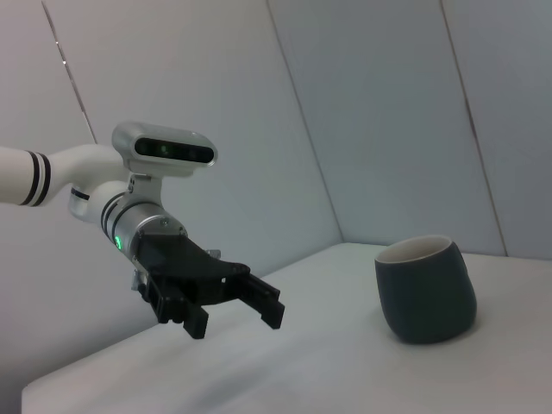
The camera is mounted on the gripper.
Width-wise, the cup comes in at 9.0 cm.
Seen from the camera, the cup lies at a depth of 50.3 cm.
